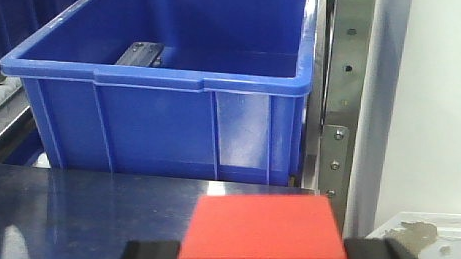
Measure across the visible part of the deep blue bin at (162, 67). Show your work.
Actual span ≈ 34.9 cm
Endpoints: (4, 57), (311, 77)
Span in the image = √((311 − 4)² + (77 − 57)²) = 308 px
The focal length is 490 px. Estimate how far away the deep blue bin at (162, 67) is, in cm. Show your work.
Depth = focal length × actual span ÷ span in the image = 490 × 34.9 ÷ 308 = 55.5 cm
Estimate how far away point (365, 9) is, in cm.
63.7
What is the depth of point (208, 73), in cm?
54.4
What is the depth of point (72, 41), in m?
0.69
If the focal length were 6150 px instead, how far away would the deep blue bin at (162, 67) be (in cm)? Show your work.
Depth = focal length × actual span ÷ span in the image = 6150 × 34.9 ÷ 308 = 696.9 cm
